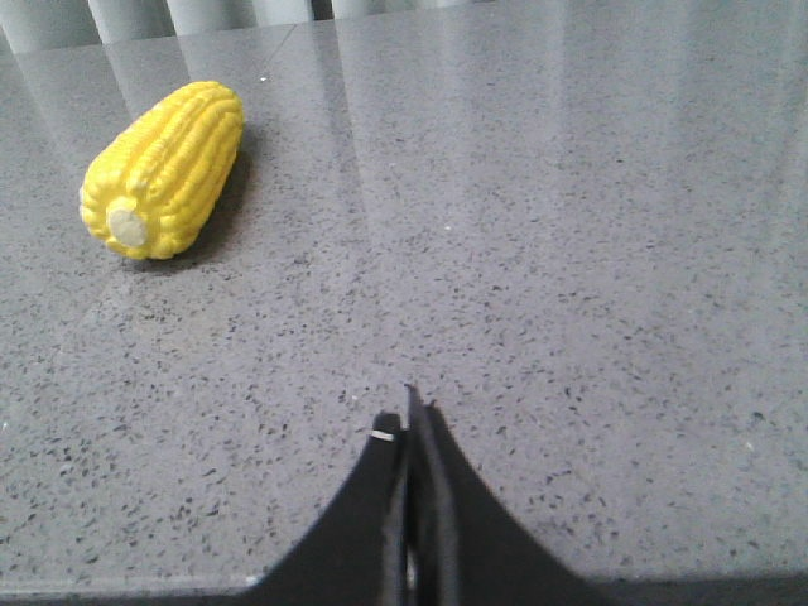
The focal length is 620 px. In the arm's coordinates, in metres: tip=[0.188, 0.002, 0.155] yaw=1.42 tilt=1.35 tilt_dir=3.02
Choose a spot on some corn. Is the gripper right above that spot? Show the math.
Corn: pixel (153, 186)
Where the gripper would land: (444, 600)
Offset right in the picture ≈ -0.104 m
Offset up in the picture ≈ 0.155 m
Picture right, in the arm's axes = (cos(yaw), sin(yaw)) = (cos(1.42), sin(1.42)) = (0.150, 0.989)
Picture up, in the arm's axes = (-sin(yaw), cos(yaw)) = (-0.989, 0.150)
Move = offset right × picture right + offset up × picture up = -0.104 × (0.150, 0.989) + 0.155 × (-0.989, 0.150) = (-0.169, -0.080) m
Target = tip + move = (0.188, 0.002) + (-0.169, -0.080) = (0.019, -0.078) m
Distance to move = √((-0.169)² + (-0.080)²) = 0.187 m
Lined up (within 0.02 m)? 0.187 ≥ 0.02, so no
